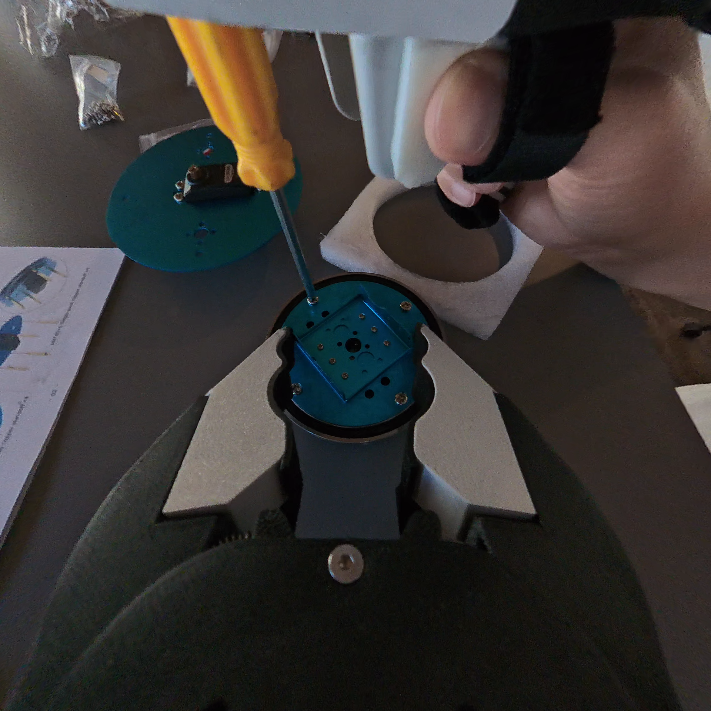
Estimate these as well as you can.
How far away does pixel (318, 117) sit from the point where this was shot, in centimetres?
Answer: It's about 25.4cm away.
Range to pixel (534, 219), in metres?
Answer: Depth: 0.136m.
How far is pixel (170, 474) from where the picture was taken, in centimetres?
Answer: It's about 6.9cm away.
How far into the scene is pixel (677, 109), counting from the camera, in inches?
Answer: Close to 3.2in.
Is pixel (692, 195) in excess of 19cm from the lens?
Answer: Nope.
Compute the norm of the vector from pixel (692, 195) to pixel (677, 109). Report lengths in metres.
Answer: ~0.037m
